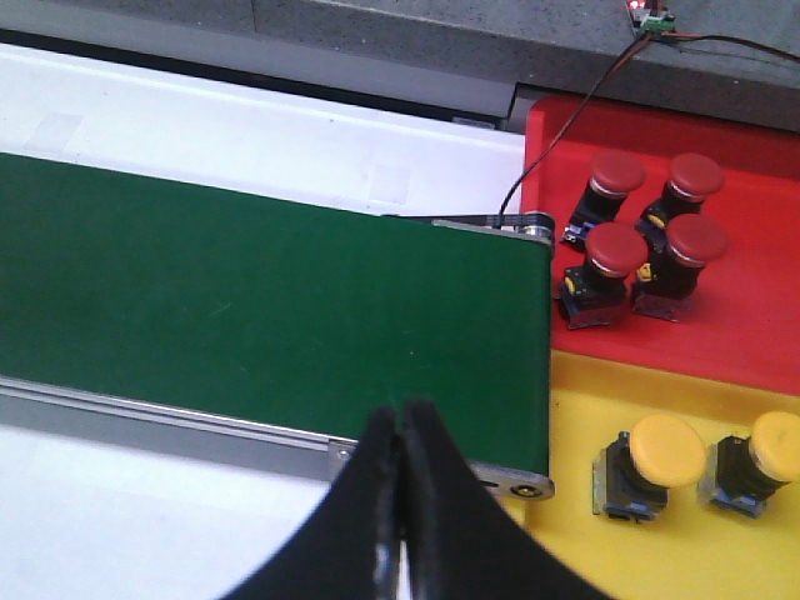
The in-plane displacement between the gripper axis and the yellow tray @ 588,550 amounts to 0.103 meters to the right and 0.189 meters down.
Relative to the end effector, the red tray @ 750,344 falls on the right.
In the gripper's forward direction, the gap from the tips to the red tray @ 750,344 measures 0.295 meters.
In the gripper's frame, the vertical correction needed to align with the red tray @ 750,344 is 0.119 meters down.
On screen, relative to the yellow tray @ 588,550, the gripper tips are higher.
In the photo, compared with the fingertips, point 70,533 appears lower.
